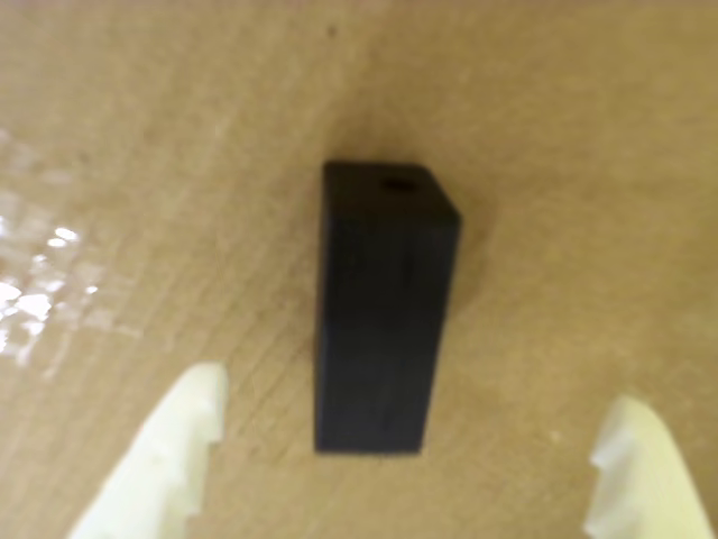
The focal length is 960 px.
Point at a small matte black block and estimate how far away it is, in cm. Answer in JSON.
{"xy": [389, 221], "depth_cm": 12.8}
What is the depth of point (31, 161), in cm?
14.5
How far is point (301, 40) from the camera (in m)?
0.14
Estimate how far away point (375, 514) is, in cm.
18.5
